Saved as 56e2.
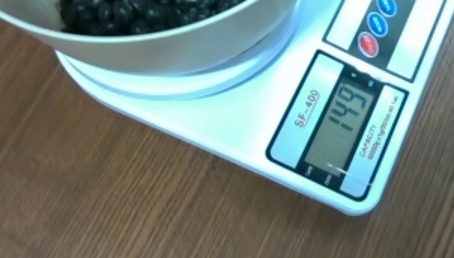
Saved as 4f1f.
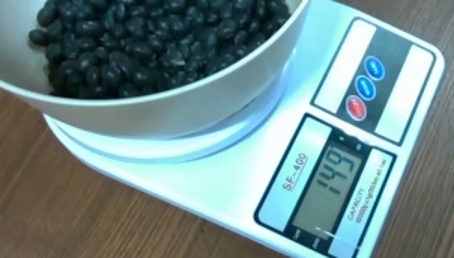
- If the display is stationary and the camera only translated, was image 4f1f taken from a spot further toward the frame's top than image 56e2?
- yes
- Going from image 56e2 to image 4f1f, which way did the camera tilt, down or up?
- up
